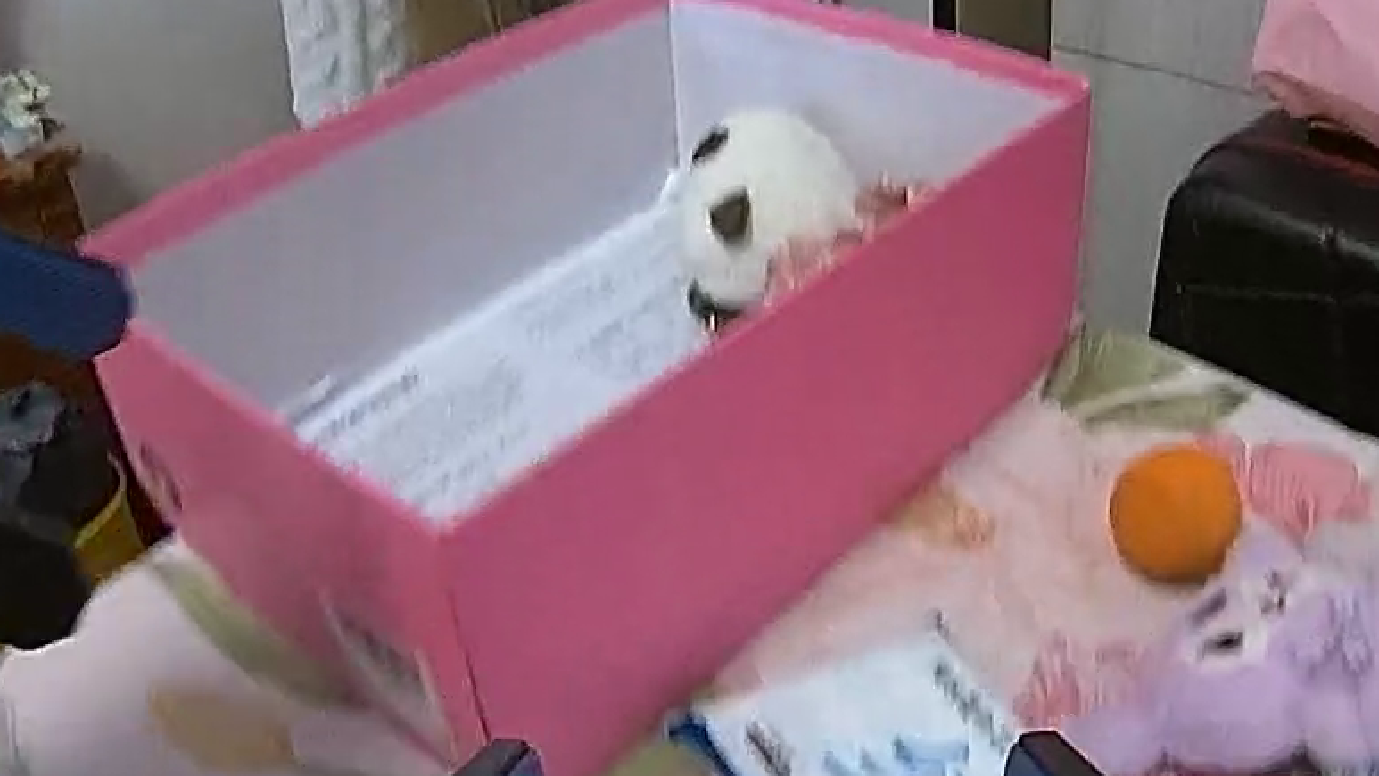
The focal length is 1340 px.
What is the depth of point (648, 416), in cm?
31.0
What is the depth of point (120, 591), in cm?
41.7
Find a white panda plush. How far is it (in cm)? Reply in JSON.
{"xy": [759, 206], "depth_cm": 47.4}
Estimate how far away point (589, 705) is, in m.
0.341
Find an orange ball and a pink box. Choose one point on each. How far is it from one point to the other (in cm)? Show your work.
Orange ball: pixel (1178, 512), depth ≈ 38.7 cm
Pink box: pixel (750, 527), depth ≈ 36.8 cm
Difference across the image ≈ 12.8 cm
Depth difference = 38.7 - 36.8 = 1.9 cm
Distance = √(difference across the image² + depth difference²) = √(12.8² + 1.9²) = 12.9 cm
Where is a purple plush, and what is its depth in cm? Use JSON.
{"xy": [1338, 669], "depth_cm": 30.5}
